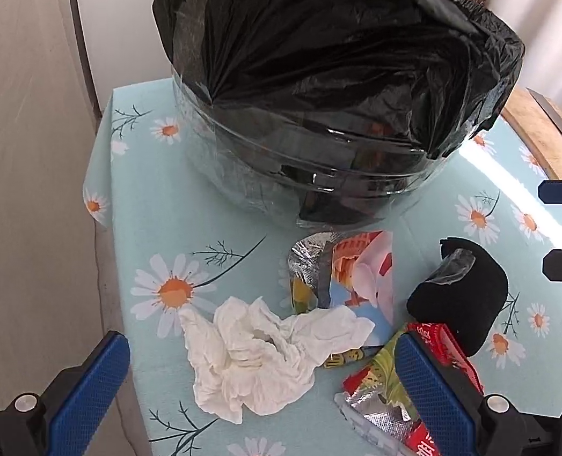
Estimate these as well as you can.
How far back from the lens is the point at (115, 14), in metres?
Its depth is about 0.902 m.
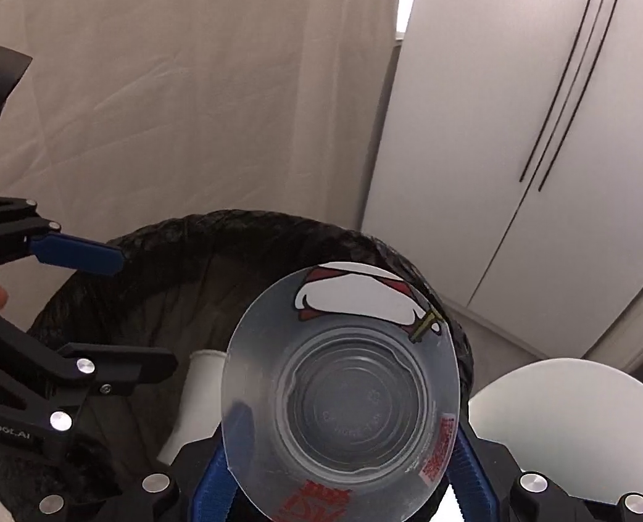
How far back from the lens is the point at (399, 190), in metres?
Its depth is about 1.287 m.
